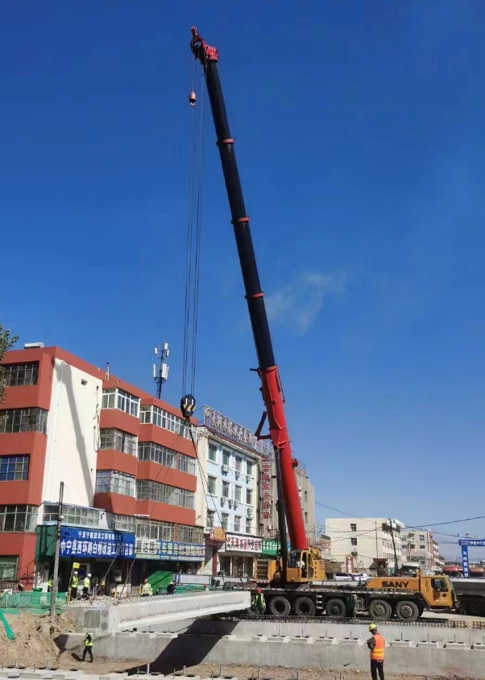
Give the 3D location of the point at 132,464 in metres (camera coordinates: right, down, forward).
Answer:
(-7.72, 8.74, 44.50)

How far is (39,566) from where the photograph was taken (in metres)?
35.2

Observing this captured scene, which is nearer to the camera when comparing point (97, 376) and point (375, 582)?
point (375, 582)

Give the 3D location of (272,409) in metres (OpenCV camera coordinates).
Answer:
(1.41, 3.25, 29.58)

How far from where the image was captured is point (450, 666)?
939 inches

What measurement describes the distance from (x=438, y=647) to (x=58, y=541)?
52.7 ft

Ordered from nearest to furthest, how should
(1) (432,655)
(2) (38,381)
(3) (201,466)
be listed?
1. (1) (432,655)
2. (2) (38,381)
3. (3) (201,466)

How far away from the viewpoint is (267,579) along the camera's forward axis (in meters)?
31.3

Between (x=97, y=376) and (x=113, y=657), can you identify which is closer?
(x=113, y=657)

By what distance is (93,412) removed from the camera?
138ft

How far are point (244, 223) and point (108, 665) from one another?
19.7 m

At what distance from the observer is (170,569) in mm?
49250

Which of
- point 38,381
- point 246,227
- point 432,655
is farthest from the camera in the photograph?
point 38,381

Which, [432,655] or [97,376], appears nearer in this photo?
[432,655]

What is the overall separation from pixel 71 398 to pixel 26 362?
3.69m

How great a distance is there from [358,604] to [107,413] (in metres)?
21.1

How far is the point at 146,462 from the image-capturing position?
150 ft

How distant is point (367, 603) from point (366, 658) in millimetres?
5566

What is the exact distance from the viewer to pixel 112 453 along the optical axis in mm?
42438

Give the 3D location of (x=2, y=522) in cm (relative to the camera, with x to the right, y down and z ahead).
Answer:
(-1342, 1022, 3547)

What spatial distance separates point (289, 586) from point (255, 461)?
3781cm

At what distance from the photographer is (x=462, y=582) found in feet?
119

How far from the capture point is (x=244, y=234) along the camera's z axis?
29688 mm
